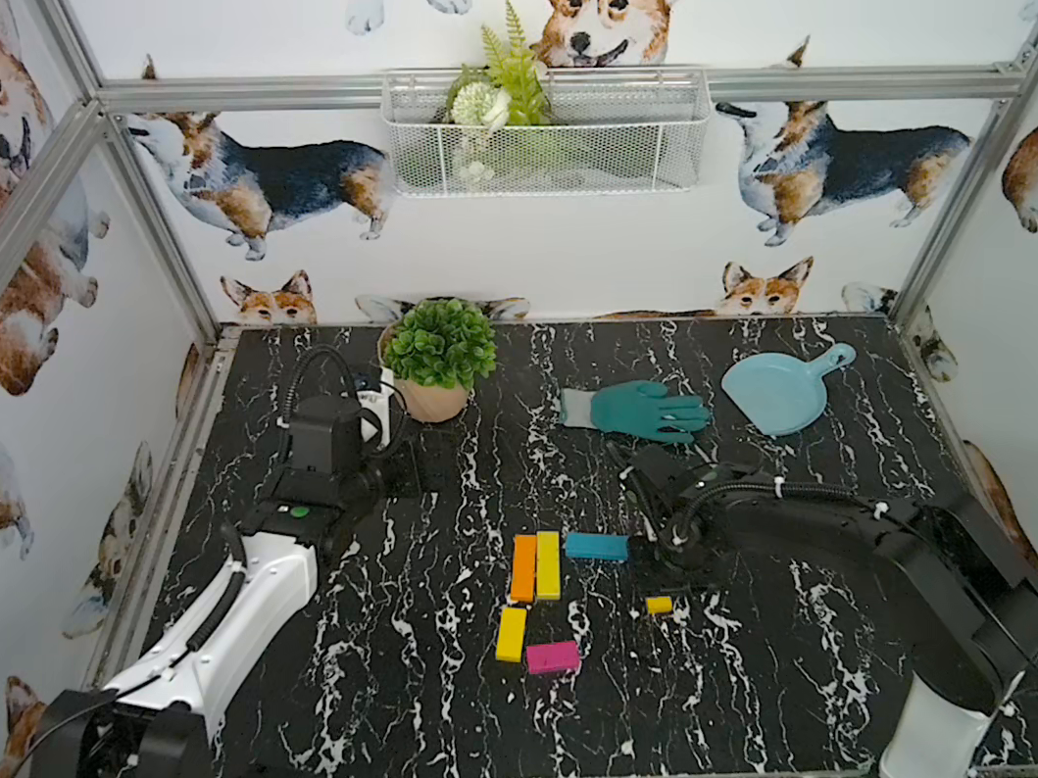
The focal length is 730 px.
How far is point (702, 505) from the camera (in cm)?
67.6
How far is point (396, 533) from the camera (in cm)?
99.0
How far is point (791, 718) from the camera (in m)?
0.84
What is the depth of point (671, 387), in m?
1.15
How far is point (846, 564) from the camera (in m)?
0.56
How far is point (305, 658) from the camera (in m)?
0.88
